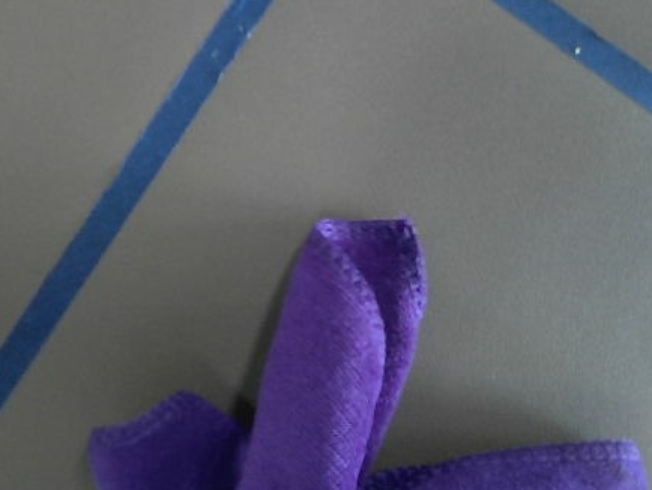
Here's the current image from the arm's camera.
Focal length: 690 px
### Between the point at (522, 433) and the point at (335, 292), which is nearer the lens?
point at (335, 292)

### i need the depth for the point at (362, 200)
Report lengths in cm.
21.5

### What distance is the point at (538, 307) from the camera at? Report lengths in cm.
22.4

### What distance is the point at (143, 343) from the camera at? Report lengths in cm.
20.9

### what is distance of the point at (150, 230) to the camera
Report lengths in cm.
20.7

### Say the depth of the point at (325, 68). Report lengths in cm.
21.1

